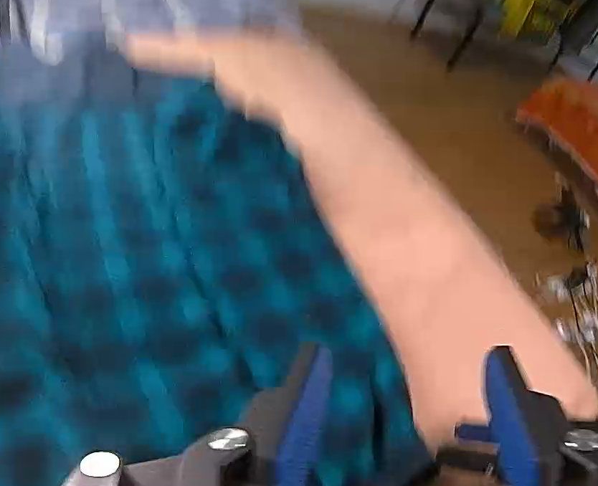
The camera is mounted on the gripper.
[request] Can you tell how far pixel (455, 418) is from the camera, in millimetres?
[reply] Depth: 391mm.
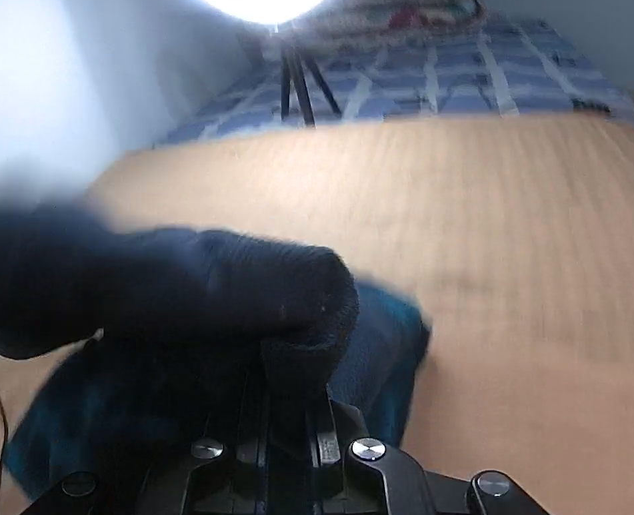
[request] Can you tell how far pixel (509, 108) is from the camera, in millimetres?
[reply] Depth: 624mm.
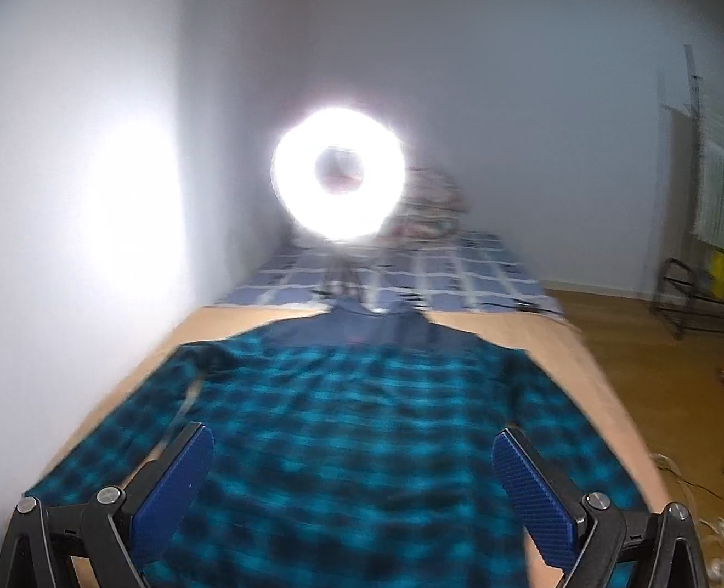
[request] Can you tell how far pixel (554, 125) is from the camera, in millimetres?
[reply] Depth: 1479mm.
